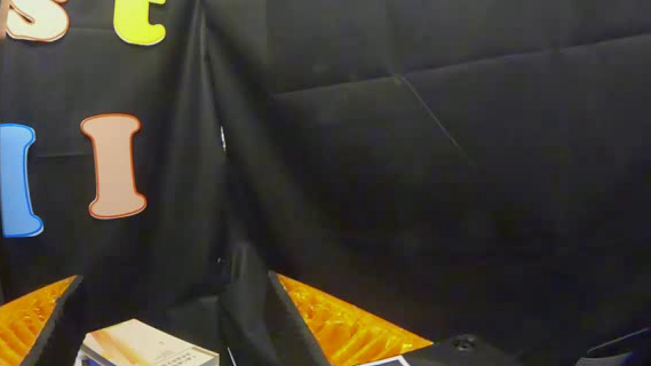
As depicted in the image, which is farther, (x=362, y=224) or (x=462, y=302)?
(x=362, y=224)

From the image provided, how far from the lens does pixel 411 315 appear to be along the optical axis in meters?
0.67

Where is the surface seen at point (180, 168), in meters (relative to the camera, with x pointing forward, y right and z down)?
(0.951, -0.400, -0.041)

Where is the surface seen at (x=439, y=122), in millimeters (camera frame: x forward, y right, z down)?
(603, 203, -104)

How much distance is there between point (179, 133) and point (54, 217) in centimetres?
43.6

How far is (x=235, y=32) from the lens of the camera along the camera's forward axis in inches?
35.04

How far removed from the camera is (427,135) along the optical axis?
61.9cm

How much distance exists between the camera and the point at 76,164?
2.340 ft

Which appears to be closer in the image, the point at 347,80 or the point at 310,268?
the point at 347,80

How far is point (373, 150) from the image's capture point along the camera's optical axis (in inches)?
26.98

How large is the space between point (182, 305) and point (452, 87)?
952 mm

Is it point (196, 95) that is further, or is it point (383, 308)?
point (196, 95)

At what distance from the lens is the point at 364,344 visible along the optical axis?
106 millimetres

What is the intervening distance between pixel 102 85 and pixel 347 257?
753 mm

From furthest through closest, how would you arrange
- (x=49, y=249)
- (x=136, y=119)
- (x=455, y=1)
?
(x=136, y=119)
(x=49, y=249)
(x=455, y=1)

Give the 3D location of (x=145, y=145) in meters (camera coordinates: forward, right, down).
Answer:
(0.873, -0.471, -0.107)

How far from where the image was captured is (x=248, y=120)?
35.83 inches

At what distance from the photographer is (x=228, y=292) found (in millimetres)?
1032

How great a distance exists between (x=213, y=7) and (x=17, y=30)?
583mm

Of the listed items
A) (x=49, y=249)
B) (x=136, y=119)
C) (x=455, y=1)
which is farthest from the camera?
(x=136, y=119)

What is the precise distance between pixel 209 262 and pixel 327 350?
998mm

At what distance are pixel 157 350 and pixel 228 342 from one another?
441mm

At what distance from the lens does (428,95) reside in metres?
0.61
